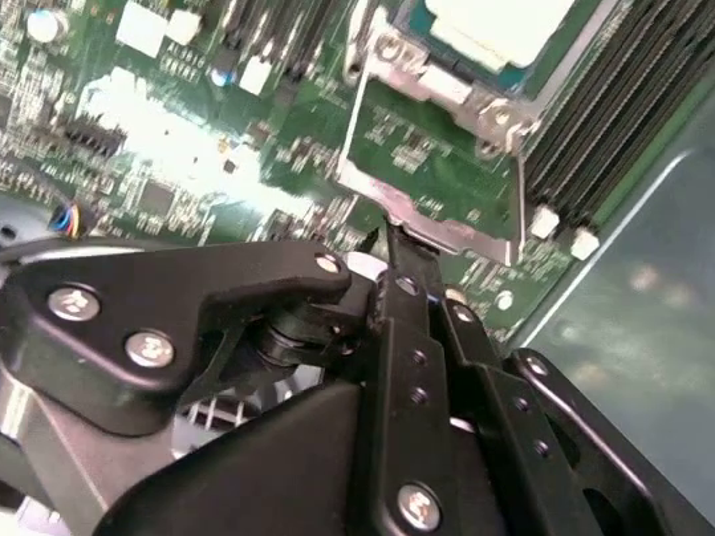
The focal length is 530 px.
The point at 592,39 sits 18.0cm from the camera.
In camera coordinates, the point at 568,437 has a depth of 10.4cm.
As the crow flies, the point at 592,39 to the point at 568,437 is 14.1cm.
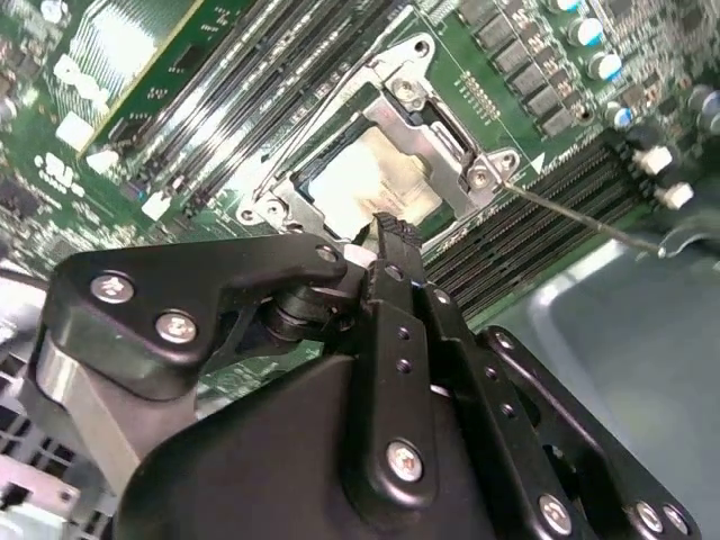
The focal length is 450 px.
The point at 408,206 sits 18.1cm from the camera.
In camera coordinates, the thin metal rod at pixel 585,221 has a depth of 18.8cm.
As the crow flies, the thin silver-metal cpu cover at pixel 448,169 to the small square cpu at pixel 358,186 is 3.5cm.
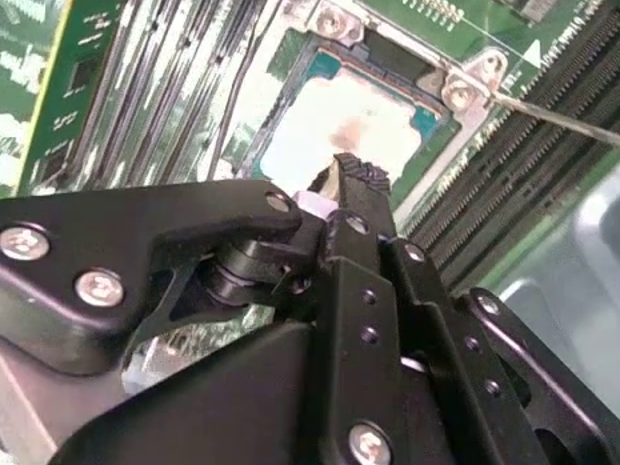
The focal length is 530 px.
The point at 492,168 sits 18.5cm from the camera.
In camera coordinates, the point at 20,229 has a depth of 7.0cm.
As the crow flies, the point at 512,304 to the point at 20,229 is 18.4cm.
